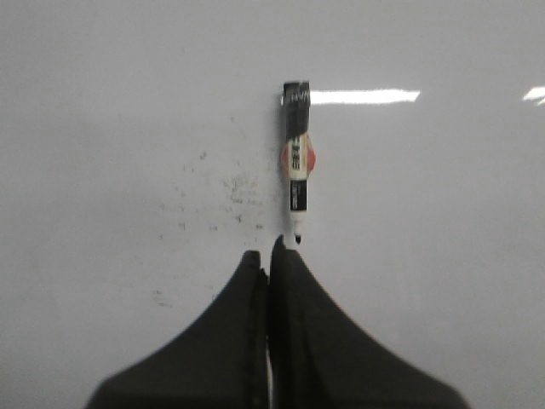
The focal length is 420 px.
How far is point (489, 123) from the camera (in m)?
0.37
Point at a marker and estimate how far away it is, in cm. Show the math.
Position in the image: (298, 158)
Endpoints: (298, 82), (298, 243)
Size in pixels = 243 − 82 = 161 px
True size ≈ 13.9 cm
Depth = focal length × true size / size in pixels = 420 × 13.9 / 161 = 36.3 cm
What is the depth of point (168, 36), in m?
0.34
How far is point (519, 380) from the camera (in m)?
0.42
